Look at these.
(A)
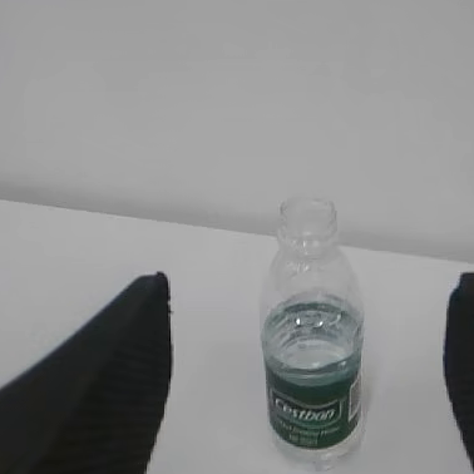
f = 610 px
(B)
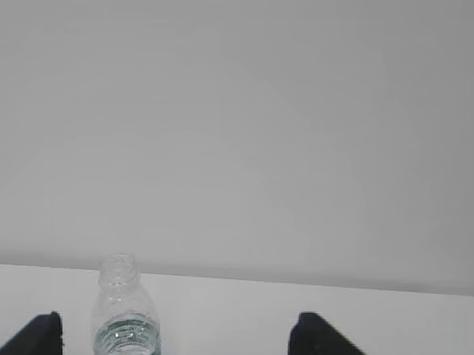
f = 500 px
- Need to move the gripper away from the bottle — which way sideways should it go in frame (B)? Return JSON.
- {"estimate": "right"}
